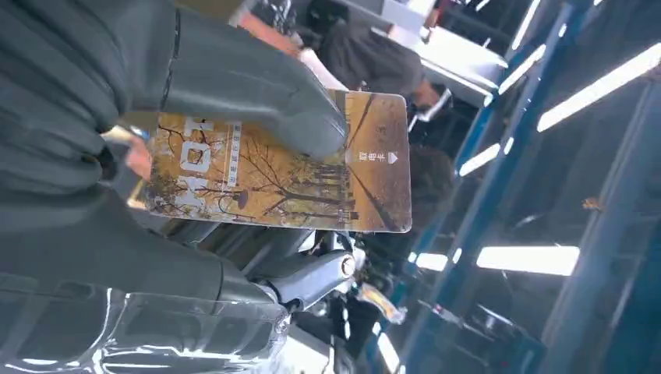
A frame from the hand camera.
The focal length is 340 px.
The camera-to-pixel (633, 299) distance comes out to 6 ft.
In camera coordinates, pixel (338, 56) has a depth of 7 ft.
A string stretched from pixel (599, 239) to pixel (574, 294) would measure 1 ft.
